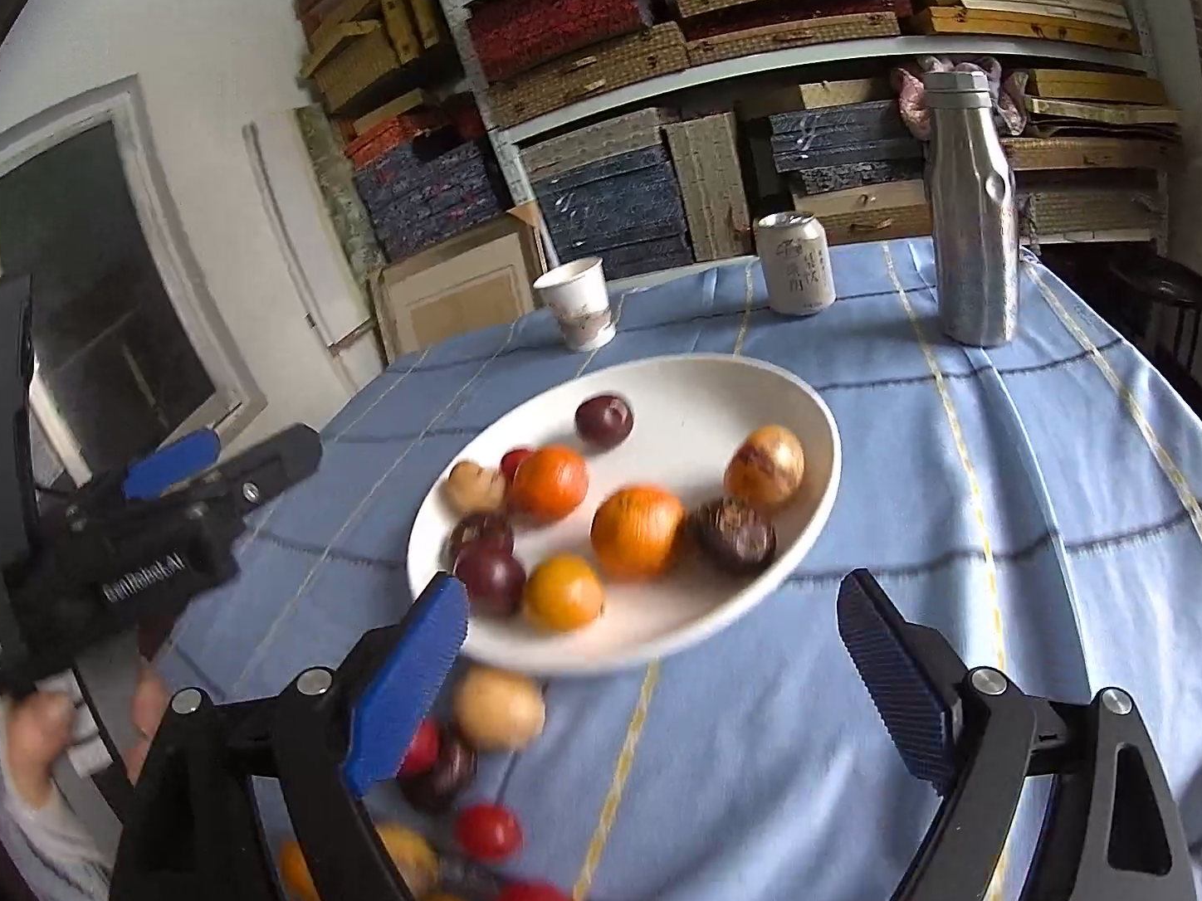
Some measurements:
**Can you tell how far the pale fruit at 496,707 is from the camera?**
Approx. 18.7 centimeters

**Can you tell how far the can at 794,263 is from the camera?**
Approx. 42.4 centimeters

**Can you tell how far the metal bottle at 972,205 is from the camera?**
Approx. 28.4 centimeters

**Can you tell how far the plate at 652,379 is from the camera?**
Approx. 37.9 centimeters

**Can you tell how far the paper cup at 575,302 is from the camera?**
Approx. 50.0 centimeters

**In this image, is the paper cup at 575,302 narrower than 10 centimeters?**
Yes

